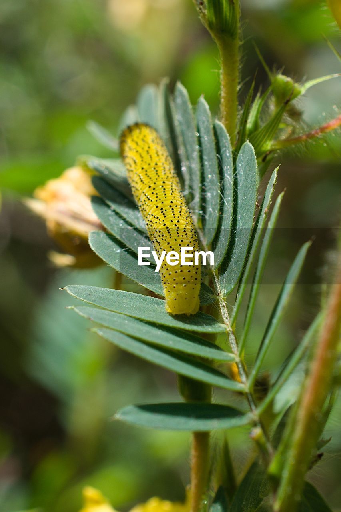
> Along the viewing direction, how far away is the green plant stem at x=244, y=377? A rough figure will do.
about 3 inches
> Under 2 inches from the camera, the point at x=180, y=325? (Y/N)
N
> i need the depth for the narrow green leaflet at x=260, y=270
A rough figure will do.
about 3 inches
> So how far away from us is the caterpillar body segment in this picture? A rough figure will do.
about 4 inches
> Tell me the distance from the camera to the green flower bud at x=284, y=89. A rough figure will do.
about 3 inches
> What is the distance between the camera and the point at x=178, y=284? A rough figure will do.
about 3 inches
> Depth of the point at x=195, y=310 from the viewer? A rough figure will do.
about 3 inches
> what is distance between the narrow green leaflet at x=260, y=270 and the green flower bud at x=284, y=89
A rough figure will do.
about 1 inch
